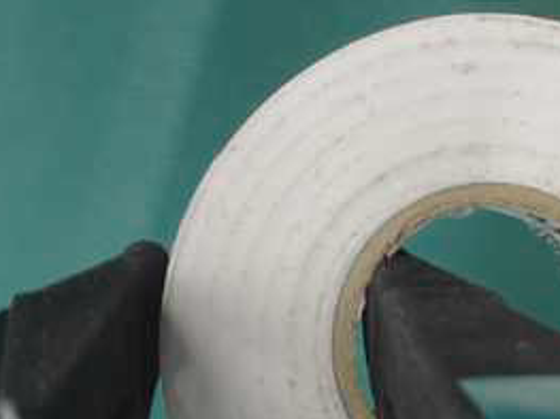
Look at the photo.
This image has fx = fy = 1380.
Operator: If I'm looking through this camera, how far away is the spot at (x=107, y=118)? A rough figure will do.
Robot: about 248 mm
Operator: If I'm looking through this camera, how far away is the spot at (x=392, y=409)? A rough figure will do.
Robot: about 126 mm
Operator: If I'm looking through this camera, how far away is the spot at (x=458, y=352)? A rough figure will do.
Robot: about 111 mm
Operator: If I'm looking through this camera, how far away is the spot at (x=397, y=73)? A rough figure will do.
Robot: about 156 mm
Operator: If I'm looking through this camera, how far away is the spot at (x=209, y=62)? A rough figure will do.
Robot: about 252 mm
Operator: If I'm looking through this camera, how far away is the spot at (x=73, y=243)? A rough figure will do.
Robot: about 244 mm
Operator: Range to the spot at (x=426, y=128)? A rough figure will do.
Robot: about 157 mm
